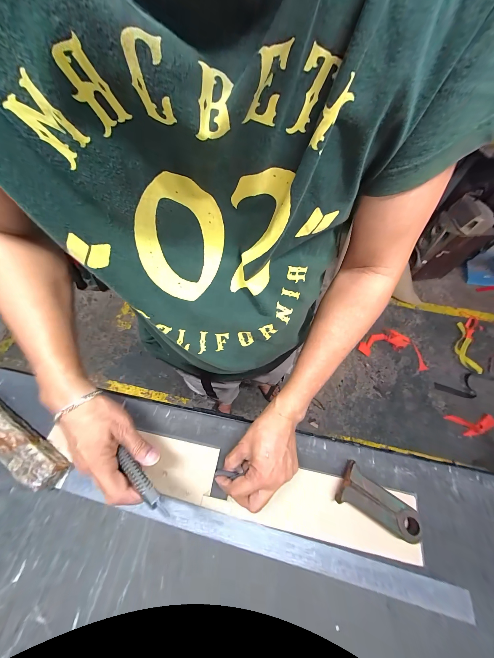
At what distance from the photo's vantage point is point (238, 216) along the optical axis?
0.634 ft

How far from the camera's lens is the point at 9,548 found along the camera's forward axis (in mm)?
290

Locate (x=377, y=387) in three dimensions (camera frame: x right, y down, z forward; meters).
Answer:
(0.782, 0.352, 1.277)

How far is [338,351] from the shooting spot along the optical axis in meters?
0.295

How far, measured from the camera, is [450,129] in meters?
0.162

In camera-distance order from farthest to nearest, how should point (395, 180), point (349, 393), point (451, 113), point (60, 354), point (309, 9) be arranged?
point (349, 393) > point (60, 354) > point (395, 180) > point (451, 113) > point (309, 9)

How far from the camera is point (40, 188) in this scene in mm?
144

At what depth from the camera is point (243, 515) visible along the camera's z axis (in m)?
0.306

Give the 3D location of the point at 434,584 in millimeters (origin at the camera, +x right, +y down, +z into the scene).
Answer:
(245, 334, 279)

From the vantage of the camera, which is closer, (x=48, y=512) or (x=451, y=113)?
(x=451, y=113)

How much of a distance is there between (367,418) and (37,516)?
137.6 centimetres

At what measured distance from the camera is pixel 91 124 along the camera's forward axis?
125mm

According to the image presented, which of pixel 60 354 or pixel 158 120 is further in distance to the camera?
pixel 60 354

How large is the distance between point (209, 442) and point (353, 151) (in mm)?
391

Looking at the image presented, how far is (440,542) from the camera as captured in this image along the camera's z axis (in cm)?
29.7

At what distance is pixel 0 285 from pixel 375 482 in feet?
1.820

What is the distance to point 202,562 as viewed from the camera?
0.286 meters

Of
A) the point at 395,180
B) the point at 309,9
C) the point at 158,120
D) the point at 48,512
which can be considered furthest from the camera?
the point at 48,512

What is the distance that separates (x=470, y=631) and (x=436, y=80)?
0.569 m

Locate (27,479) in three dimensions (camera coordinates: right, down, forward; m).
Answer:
(-0.303, 0.208, 0.294)

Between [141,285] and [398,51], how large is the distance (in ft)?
0.756

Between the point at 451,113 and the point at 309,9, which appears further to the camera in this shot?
the point at 451,113

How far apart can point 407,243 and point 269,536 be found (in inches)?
16.42
